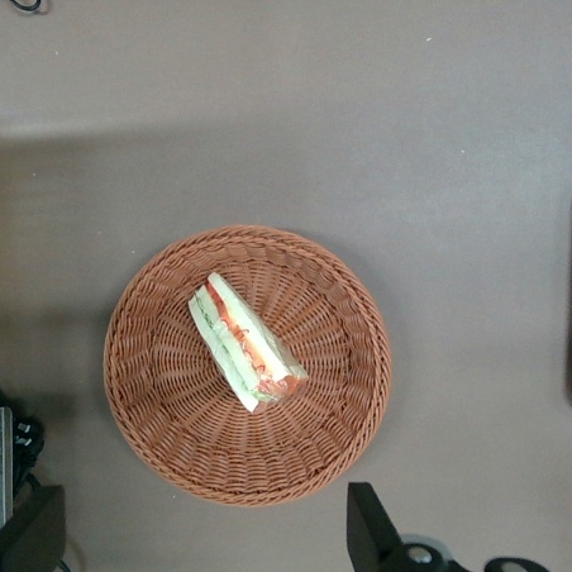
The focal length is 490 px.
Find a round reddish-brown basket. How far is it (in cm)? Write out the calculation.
Pixel: (177, 411)
Edge pixels: (104, 366), (390, 366)
Apparent size = 390 - 104 = 286 px
Physical size ≈ 29.0 cm
Distance = focal length · physical size / apparent size = 490 · 29.0 / 286 = 49.7 cm
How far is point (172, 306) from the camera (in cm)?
52.9
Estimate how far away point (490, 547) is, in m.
0.568
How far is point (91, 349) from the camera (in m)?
0.555
